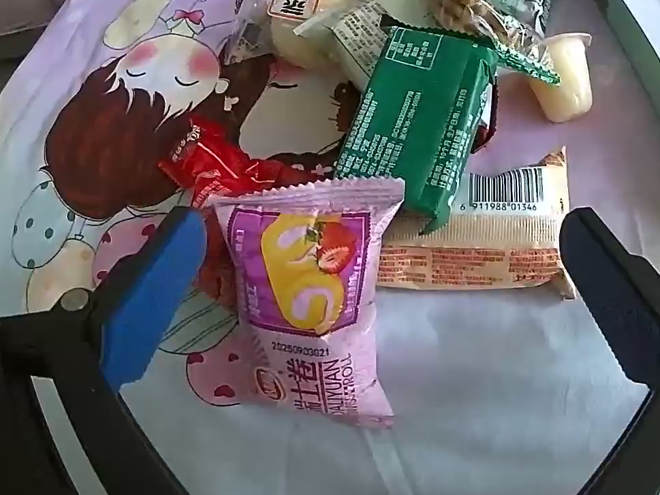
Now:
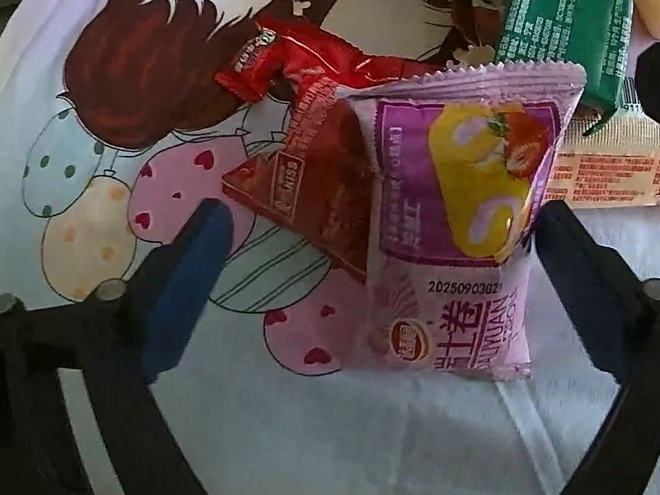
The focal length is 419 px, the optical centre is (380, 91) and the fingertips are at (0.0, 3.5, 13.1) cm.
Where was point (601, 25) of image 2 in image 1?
[434, 139]
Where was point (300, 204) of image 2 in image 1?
[202, 277]
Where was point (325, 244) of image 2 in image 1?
[227, 306]
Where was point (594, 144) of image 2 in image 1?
[440, 239]
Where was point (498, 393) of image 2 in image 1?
[364, 438]
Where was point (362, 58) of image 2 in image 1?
[251, 162]
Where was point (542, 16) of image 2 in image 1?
[379, 134]
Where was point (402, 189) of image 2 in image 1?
[244, 276]
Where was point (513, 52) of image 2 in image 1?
[348, 167]
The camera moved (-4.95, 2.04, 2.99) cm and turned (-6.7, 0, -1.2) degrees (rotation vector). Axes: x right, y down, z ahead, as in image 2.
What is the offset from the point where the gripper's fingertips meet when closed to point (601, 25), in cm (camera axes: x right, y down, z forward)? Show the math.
Match in image 1: (434, 139)
Lens distortion: too large to triangulate
Estimated depth: about 11.4 cm
Right of the camera: about 6.8 cm
Down from the camera: about -2.0 cm
From the fingertips = (right, down, depth) - fingertips = (6.8, -2.0, 11.4) - (0.0, 3.5, 13.1) = (6.8, -5.5, -1.7) cm
Between the fingers? no
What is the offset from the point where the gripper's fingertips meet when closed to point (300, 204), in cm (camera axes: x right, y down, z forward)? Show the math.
Match in image 1: (202, 277)
Lens distortion: too large to triangulate
Estimated depth: about 12.5 cm
Right of the camera: about -2.5 cm
Down from the camera: about 3.5 cm
From the fingertips = (right, down, depth) - fingertips = (-2.5, 3.5, 12.5) - (0.0, 3.5, 13.1) = (-2.5, 0.0, -0.6) cm
Between the fingers? maybe
